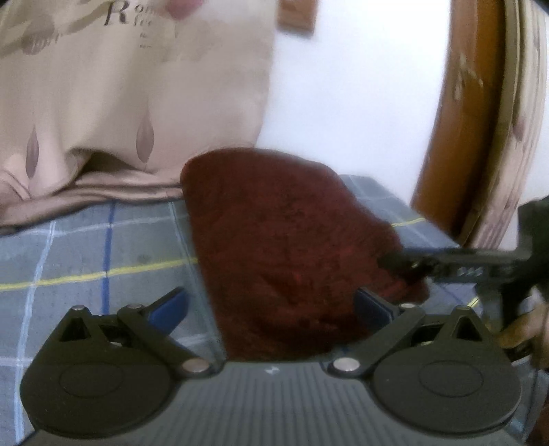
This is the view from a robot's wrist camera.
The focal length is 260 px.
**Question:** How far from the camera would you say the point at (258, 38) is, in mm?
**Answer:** 375 mm

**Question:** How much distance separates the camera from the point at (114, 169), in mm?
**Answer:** 379 mm

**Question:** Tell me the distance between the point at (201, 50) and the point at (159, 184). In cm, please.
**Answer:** 24.7 cm

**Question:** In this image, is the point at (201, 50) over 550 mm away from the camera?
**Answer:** no

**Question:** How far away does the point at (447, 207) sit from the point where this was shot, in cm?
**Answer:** 97.6 cm

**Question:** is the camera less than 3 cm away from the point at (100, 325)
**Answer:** no

